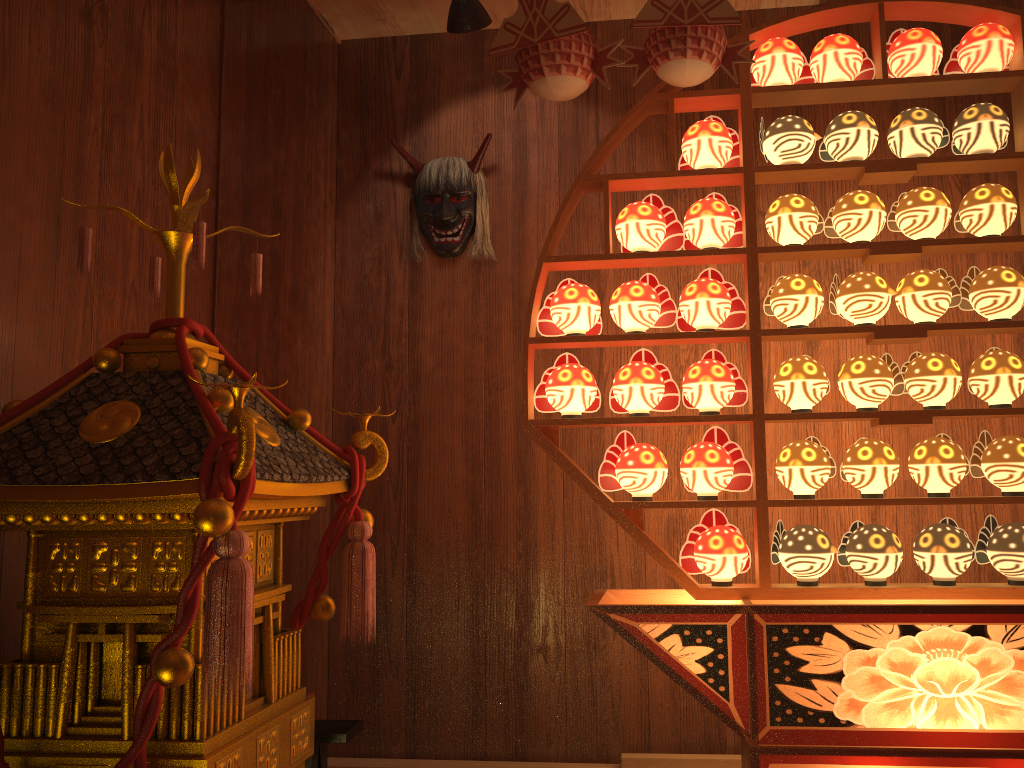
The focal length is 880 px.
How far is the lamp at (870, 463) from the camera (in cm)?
227.3
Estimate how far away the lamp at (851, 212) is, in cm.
235.1
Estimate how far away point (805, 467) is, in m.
2.229
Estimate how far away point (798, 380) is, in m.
2.252
